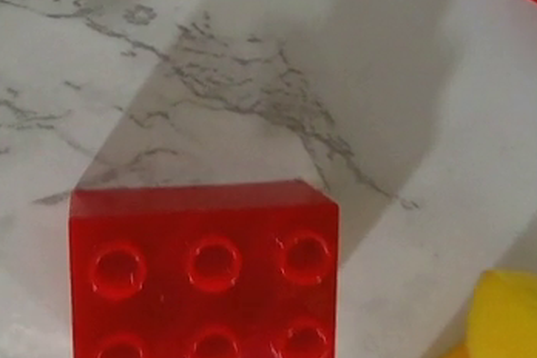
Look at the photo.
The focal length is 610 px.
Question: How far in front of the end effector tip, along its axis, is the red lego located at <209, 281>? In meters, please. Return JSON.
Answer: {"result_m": 0.006}

